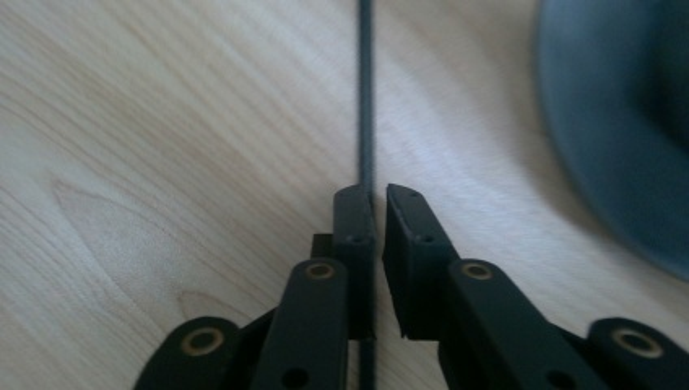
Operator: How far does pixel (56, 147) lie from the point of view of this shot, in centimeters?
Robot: Approximately 11.7cm.
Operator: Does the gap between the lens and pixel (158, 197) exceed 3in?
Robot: Yep.
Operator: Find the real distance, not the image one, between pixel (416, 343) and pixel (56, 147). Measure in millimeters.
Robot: Approximately 137mm.
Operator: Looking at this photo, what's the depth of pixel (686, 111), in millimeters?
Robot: Approximately 115mm.
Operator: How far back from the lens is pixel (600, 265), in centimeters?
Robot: Approximately 11.8cm.
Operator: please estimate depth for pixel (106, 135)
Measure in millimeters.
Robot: Approximately 118mm.
